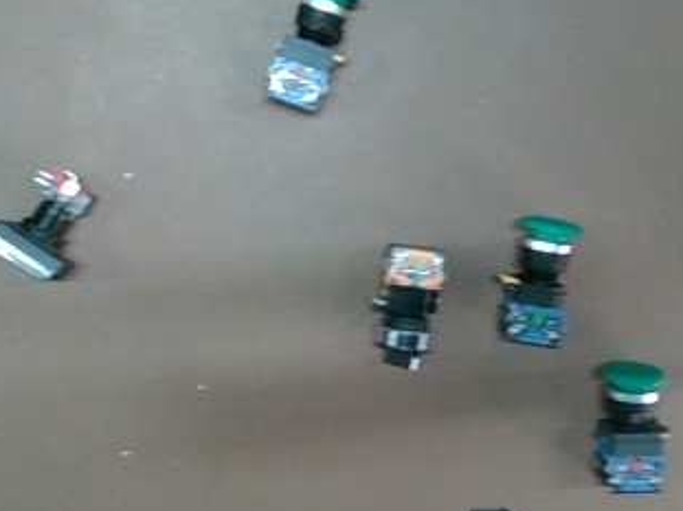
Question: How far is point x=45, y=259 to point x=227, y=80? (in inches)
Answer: 6.3 in

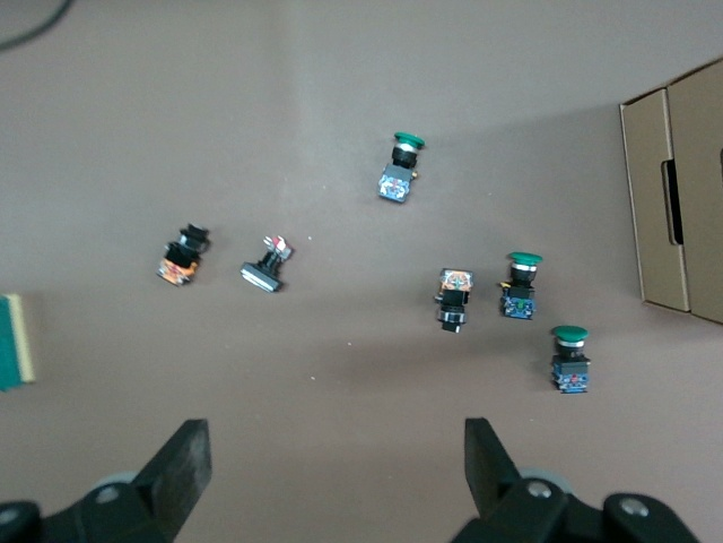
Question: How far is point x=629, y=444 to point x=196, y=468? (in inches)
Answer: 23.8 in

